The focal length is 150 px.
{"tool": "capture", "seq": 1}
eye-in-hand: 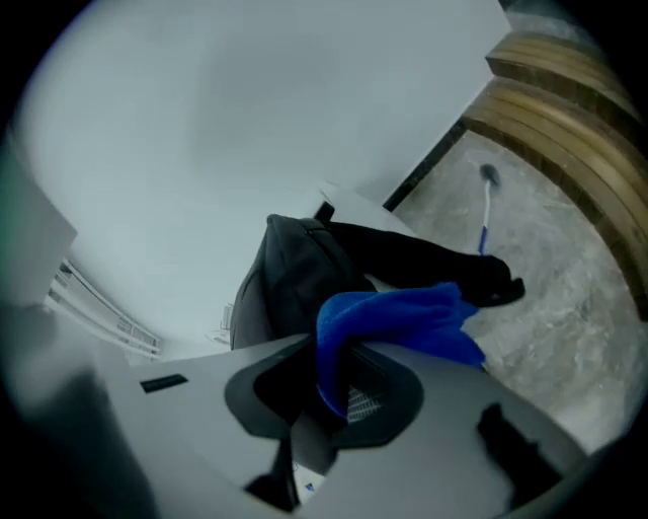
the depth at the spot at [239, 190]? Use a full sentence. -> The distance from the camera to the spot at [239, 190] comes out to 56.0 cm.
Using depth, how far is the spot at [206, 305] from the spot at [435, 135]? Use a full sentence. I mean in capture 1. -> Going straight from the spot at [206, 305] to the spot at [435, 135] covers 223.1 cm.
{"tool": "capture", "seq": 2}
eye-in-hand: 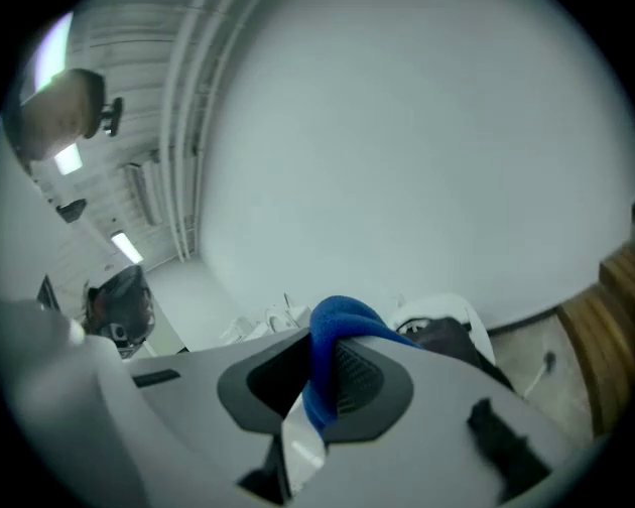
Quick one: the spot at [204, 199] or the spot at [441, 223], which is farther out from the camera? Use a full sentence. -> In terms of distance to the camera, between the spot at [441, 223] and the spot at [204, 199] the larger belongs to the spot at [204, 199].
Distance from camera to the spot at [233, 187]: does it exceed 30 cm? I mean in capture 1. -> yes
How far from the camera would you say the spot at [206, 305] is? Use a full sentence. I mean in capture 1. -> The estimated depth of the spot at [206, 305] from the camera is 132.8 cm.
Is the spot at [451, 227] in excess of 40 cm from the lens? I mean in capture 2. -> yes
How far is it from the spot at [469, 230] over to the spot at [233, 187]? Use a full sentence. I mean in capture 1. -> The segment joining the spot at [469, 230] and the spot at [233, 187] has a length of 100.1 cm.
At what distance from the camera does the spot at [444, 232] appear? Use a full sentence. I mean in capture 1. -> The spot at [444, 232] is at a depth of 58.7 cm.
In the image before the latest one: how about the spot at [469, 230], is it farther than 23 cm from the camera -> yes
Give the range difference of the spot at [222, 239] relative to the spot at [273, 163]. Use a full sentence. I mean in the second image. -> The front-to-back separation from the spot at [273, 163] back to the spot at [222, 239] is 108.7 cm.
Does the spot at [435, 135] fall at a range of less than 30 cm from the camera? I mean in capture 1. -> no
